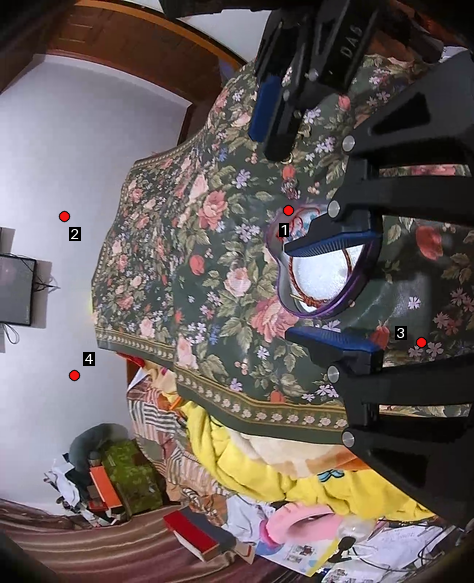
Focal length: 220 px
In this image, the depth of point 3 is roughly 12.9 centimetres.
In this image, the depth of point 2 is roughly 110.4 centimetres.
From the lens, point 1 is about 20.6 centimetres away.
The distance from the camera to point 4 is 112.0 centimetres.
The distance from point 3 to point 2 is 169.0 centimetres.
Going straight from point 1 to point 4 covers 157.0 centimetres.
